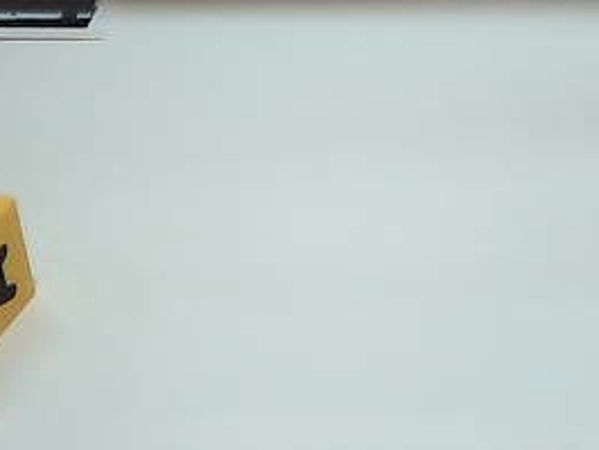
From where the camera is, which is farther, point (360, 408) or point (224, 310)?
point (224, 310)

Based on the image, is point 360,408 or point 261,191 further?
point 261,191

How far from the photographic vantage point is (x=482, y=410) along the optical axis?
15.12 inches

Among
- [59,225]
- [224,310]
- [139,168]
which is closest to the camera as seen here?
[224,310]

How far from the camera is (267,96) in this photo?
0.59m

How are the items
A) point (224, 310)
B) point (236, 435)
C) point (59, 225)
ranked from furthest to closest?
point (59, 225)
point (224, 310)
point (236, 435)

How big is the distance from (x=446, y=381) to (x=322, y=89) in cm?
24.4

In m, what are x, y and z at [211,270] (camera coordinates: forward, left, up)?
(0.456, 0.039, -0.020)

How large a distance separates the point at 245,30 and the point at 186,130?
0.419 ft

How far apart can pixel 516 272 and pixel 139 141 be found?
217 millimetres

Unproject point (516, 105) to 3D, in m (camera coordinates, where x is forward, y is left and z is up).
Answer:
(0.572, -0.122, 0.067)

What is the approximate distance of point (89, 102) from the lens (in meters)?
0.58

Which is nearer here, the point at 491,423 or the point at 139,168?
the point at 491,423

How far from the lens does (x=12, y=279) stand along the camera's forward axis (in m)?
0.42

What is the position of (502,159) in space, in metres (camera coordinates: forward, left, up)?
(0.526, -0.105, 0.034)

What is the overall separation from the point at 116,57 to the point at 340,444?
0.34 metres

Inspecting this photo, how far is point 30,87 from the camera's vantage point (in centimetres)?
60.1

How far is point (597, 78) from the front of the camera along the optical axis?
0.59m

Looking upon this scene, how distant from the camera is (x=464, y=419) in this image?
0.38 meters

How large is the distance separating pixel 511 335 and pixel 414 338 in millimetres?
39

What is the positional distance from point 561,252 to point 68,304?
0.22m

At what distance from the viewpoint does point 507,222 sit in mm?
481

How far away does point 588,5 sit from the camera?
0.68 metres
